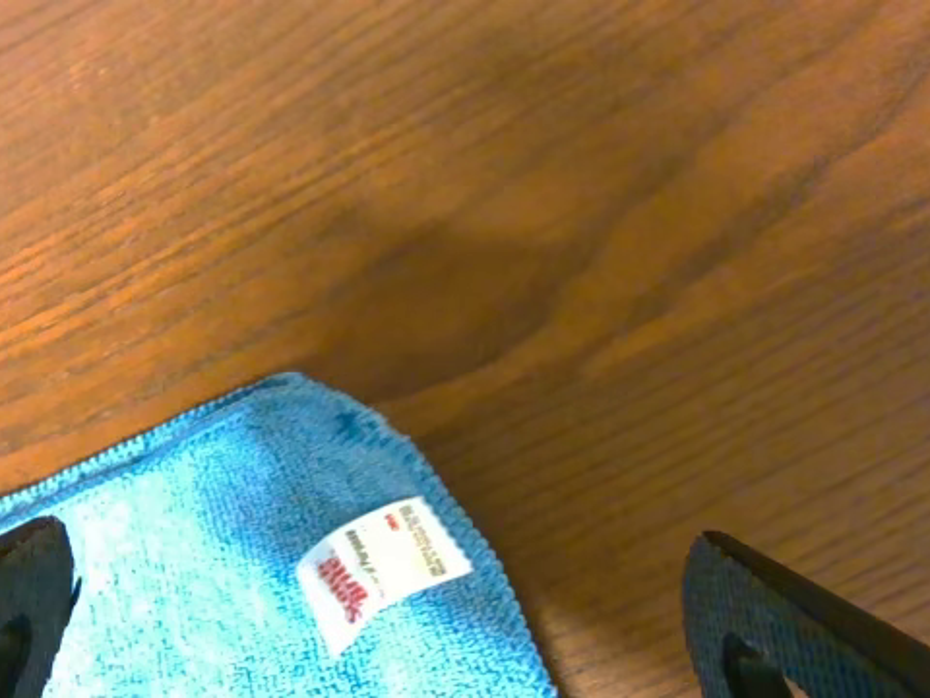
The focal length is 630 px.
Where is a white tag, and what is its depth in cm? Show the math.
Location: (390, 553)
Edges: (312, 608), (441, 526)
Size in pixels = sqrt((441 - 312)**2 + (608 - 526)**2) = 153 px
Physical size ~ 3.3 cm
Depth = focal length * physical size / size in pixels = 630 * 3.3 / 153 = 13.6 cm
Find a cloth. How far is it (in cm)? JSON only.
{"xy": [196, 510], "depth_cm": 15.2}
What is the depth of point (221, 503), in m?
0.150
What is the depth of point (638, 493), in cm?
14.0
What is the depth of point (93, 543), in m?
0.158
